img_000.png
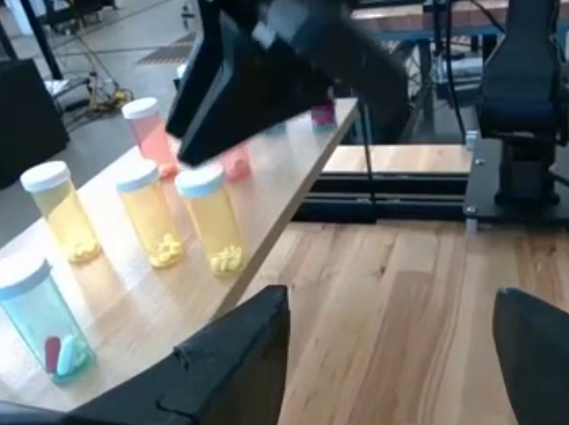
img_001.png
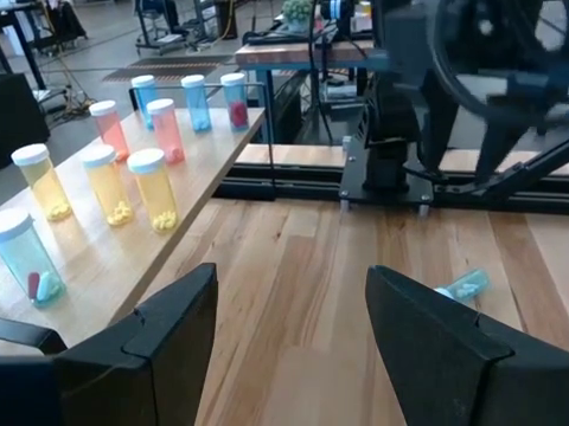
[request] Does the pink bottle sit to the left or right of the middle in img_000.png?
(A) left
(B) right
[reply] (A) left
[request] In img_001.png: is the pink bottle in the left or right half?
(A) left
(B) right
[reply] (A) left
